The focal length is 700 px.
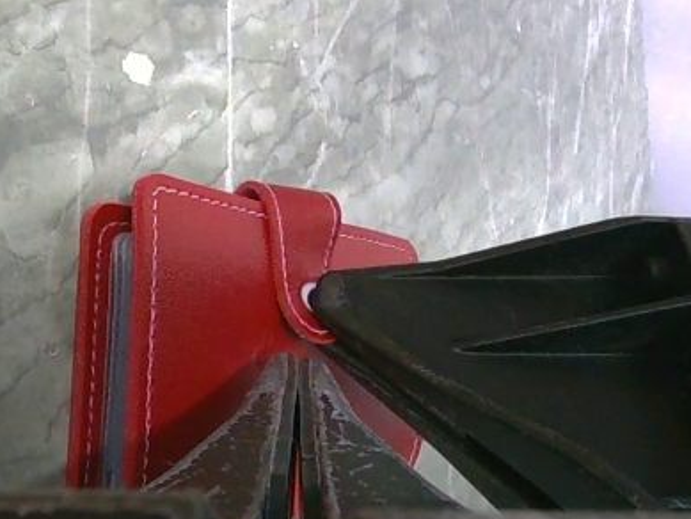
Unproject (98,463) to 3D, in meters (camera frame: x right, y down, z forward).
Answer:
(-0.049, 0.040, 0.133)

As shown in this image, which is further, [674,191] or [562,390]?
[674,191]

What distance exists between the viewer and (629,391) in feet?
0.442

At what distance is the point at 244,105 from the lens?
17.2cm

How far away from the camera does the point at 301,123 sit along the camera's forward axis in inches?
7.48

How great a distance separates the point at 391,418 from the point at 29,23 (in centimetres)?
12.6

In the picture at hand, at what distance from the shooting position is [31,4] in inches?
4.90

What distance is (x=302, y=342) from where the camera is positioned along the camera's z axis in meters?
0.163

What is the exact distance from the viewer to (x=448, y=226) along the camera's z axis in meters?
0.265

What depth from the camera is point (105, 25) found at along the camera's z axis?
0.138 meters

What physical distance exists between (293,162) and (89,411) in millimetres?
87

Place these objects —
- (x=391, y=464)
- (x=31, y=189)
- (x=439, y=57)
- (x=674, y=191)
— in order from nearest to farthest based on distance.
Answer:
(x=391, y=464), (x=31, y=189), (x=439, y=57), (x=674, y=191)

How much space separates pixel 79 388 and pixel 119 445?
0.045 ft

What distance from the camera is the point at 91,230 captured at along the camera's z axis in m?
0.132

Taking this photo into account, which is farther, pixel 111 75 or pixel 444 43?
pixel 444 43

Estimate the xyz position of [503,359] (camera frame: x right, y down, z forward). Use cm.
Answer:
(3.2, 2.0, 14.2)

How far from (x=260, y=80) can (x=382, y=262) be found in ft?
0.189

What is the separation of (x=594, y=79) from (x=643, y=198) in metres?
0.150

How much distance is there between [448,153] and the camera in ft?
0.865

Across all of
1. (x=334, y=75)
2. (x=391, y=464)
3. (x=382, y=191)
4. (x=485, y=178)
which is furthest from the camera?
(x=485, y=178)

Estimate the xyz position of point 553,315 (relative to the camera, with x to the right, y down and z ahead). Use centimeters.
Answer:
(4.4, 1.2, 14.9)

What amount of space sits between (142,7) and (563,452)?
0.394 feet
